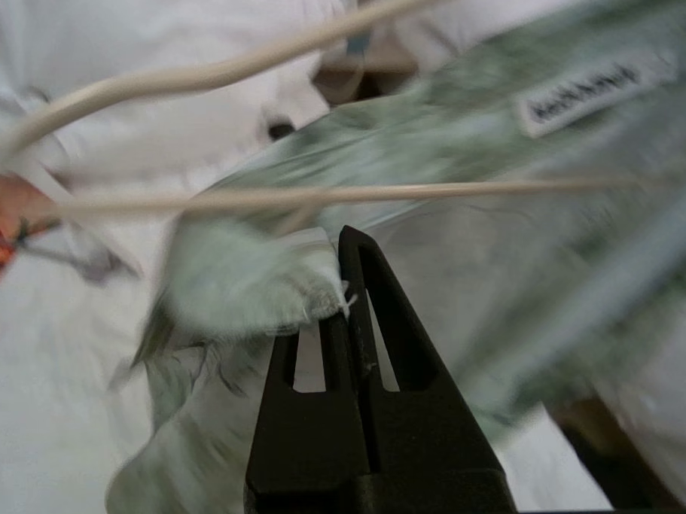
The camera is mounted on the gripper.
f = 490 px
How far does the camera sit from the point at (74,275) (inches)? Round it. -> roughly 25 in
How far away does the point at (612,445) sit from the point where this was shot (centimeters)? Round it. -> roughly 136 cm
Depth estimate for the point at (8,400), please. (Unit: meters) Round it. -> roughly 0.52 m
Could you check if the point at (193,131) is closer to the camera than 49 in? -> yes
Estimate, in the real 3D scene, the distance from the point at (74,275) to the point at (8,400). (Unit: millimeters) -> roughly 191 mm
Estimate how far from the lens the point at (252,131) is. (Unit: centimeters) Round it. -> roughly 92 cm
